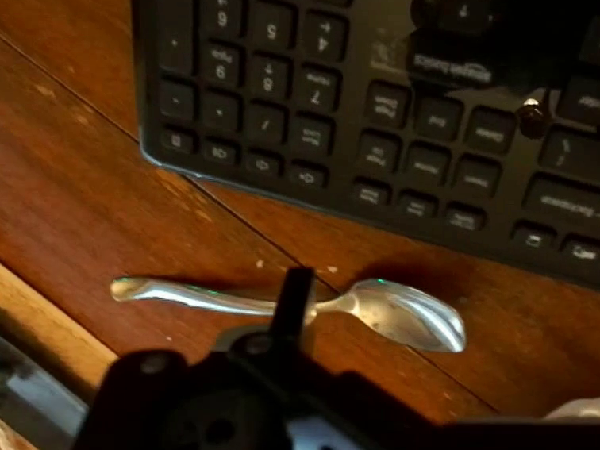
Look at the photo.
The surface at (557,132) is at a depth of 19.2 centimetres.
The straight-line distance between the surface at (1,388) and the silver spoon @ (403,313) is 31.2 centimetres.
Depth-wise, of the surface at (251,79) and the silver spoon @ (403,313), the nearer is the surface at (251,79).
A straight line from the surface at (251,79) to the keyboard @ (435,169) would be 7.8 centimetres long.
The keyboard @ (435,169) appears at a camera distance of 21.5 centimetres.
Taking depth into account, the surface at (348,90) and the surface at (176,55) are 6.9 centimetres apart.
From the camera's viewpoint, the farther of the surface at (224,247) and the surface at (1,388) is the surface at (1,388).
The surface at (348,90) sits 21.5 centimetres from the camera.
